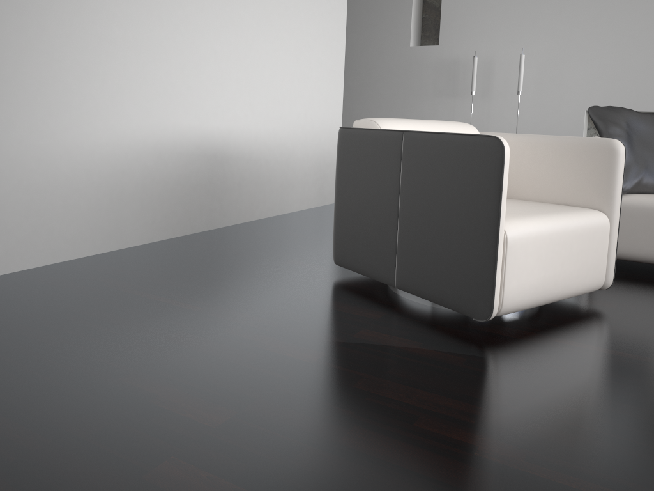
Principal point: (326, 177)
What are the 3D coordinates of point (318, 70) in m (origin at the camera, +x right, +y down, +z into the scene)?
(-0.07, -0.83, 4.30)

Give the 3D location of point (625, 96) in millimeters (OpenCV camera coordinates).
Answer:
(2587, -707, 4873)

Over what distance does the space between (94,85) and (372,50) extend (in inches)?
153

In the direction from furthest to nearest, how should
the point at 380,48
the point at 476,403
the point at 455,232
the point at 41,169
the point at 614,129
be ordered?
the point at 380,48 → the point at 614,129 → the point at 41,169 → the point at 455,232 → the point at 476,403

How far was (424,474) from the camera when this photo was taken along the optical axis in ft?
3.63

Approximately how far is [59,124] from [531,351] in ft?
6.89

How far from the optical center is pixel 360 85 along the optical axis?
6.15m

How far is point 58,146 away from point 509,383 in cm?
206

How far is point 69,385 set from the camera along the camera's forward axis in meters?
1.40

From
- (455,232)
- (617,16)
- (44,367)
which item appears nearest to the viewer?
(44,367)

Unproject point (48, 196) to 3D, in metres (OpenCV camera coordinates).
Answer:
(-1.22, 0.08, 2.46)

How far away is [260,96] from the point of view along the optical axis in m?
3.71

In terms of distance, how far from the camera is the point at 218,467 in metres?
1.10

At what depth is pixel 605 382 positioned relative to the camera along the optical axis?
5.07ft

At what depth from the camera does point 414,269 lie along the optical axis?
208 cm

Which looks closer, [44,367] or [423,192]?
[44,367]

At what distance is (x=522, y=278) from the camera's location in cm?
188

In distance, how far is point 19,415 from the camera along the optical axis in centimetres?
126

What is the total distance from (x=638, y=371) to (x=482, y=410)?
587 millimetres

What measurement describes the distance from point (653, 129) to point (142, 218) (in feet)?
8.92

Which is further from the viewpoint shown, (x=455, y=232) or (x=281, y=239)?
(x=281, y=239)

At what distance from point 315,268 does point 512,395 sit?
4.23ft

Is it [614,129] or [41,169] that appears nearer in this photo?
[41,169]
